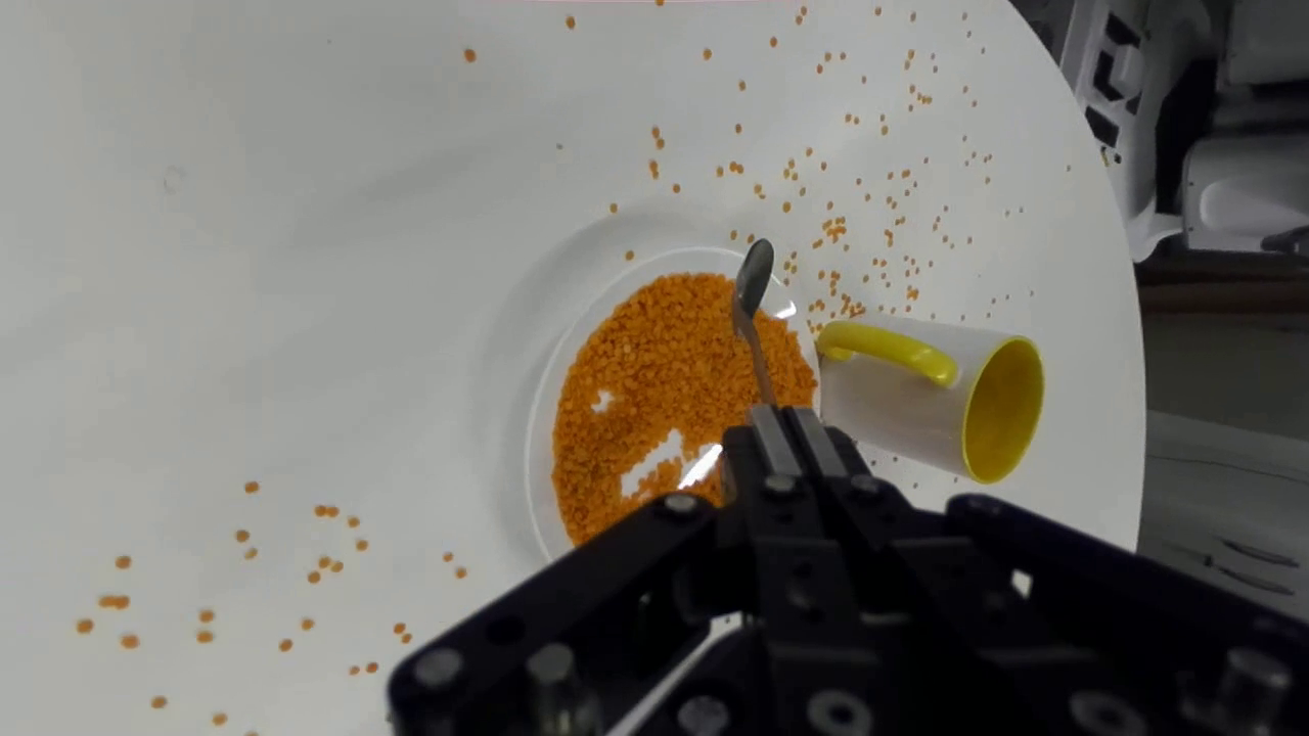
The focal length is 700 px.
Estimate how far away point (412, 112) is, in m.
0.26
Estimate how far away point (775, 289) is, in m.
0.38
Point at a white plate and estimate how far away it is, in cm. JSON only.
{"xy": [688, 259], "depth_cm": 34.6}
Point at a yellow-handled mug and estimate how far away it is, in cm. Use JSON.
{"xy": [934, 386], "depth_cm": 36.0}
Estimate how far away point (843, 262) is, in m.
0.42
